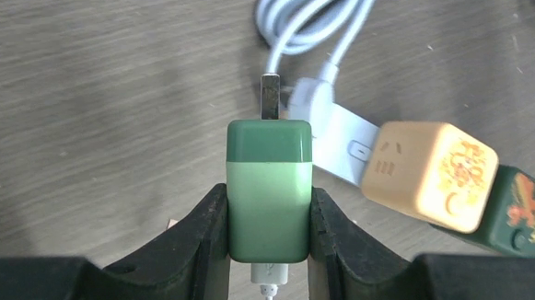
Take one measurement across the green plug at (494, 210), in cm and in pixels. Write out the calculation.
True size ≈ 5.6 cm
Edges: (482, 247), (510, 167)
Apparent size = √((510 - 482)² + (247 - 167)²) = 85 px
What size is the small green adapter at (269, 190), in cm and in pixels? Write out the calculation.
True size ≈ 4.3 cm
Edges: (269, 120), (269, 262)
Apparent size = 262 - 120 = 142 px
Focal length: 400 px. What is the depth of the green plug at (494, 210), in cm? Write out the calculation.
Depth = focal length × true size / apparent size = 400 × 5.6 / 85 = 26.4 cm
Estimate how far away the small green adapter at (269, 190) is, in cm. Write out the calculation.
Depth = focal length × true size / apparent size = 400 × 4.3 / 142 = 12.1 cm
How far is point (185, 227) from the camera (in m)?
0.098
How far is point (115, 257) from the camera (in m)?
0.245
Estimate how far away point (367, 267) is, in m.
0.071
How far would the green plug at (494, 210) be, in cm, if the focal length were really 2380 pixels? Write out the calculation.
Depth = focal length × true size / apparent size = 2380 × 5.6 / 85 = 156.8 cm
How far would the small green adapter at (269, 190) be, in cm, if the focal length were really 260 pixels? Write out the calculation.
Depth = focal length × true size / apparent size = 260 × 4.3 / 142 = 7.9 cm
